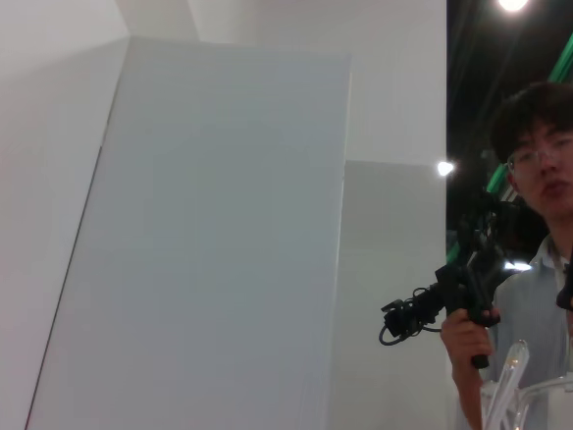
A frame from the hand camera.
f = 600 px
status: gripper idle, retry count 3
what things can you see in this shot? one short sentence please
a person in glasses holding a black handheld device, big pale panels, some bright lights and clear tube-like pieces.
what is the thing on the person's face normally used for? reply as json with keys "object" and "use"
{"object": "glasses", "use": "helping someone see more clearly"}
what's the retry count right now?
3 retries
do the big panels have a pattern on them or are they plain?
plain, no pattern
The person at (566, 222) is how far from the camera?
about 102.0 cm
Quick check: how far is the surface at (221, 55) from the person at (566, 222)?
about 64.7 cm
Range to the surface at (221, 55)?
about 103.2 cm
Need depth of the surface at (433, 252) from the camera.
about 176.2 cm
